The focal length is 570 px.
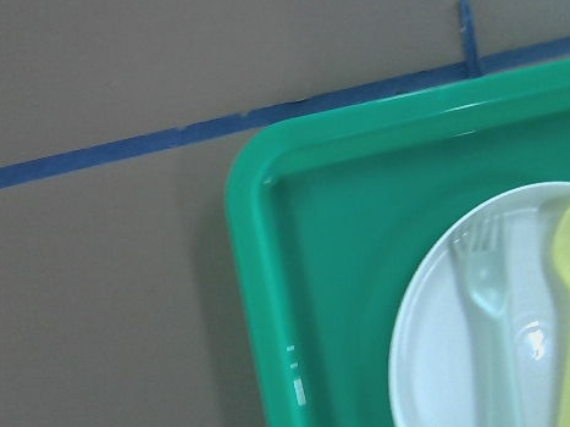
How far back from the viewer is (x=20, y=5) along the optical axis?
28.0 centimetres

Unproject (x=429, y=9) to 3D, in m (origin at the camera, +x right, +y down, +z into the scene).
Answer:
(0.080, -0.113, 0.311)

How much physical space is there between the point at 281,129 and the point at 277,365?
0.111 metres

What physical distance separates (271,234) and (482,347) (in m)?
0.126

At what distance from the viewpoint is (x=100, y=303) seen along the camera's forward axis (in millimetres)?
291

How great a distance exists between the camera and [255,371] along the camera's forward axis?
0.303 meters

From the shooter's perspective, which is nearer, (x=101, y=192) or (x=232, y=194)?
(x=232, y=194)

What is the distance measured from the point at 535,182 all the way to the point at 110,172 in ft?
0.761

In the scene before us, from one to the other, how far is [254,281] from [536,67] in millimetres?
178

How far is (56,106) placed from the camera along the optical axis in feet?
0.934

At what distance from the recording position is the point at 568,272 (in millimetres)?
306

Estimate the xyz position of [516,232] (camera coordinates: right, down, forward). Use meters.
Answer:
(0.125, 0.010, 0.309)

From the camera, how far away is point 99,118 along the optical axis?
288 millimetres

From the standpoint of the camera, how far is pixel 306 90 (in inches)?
11.88

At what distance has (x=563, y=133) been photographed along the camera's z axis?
0.323 meters

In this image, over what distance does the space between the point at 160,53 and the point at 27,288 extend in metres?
0.138

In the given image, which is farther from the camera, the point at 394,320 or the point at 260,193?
the point at 394,320

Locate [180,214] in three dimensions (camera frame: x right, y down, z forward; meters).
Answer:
(-0.055, 0.000, 0.296)

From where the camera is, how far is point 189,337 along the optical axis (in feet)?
0.979

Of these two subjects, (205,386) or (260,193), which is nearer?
(260,193)

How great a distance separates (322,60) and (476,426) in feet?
0.677
